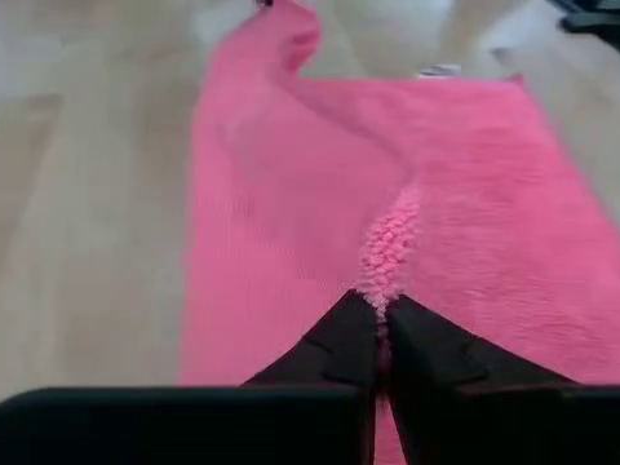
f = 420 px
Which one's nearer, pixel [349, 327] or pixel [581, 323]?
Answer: Pixel [349, 327].
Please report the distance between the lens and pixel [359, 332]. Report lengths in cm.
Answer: Around 7.5 cm.
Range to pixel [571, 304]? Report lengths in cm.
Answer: Around 19.0 cm.
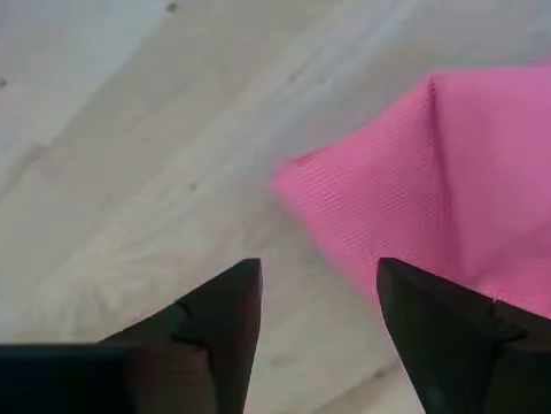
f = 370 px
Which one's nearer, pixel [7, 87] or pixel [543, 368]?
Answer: Pixel [543, 368].
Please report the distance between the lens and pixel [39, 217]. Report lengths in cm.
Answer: Around 17.2 cm.
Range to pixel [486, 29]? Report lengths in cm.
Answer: Around 13.8 cm.
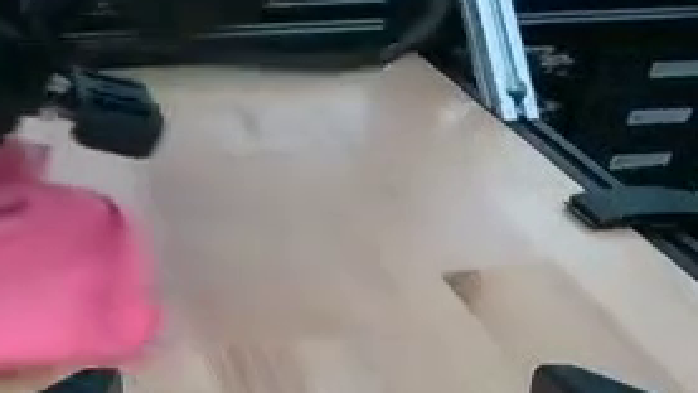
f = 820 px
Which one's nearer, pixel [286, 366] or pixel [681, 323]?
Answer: Pixel [286, 366].
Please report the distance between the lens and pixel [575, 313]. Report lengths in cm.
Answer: Around 31.0 cm.
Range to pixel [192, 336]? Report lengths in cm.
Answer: Around 27.7 cm.
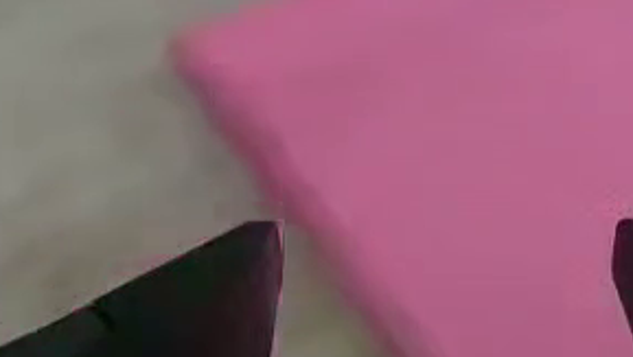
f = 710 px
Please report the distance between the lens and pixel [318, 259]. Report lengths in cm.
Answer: Around 15.8 cm.
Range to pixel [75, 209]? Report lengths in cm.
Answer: Around 15.2 cm.
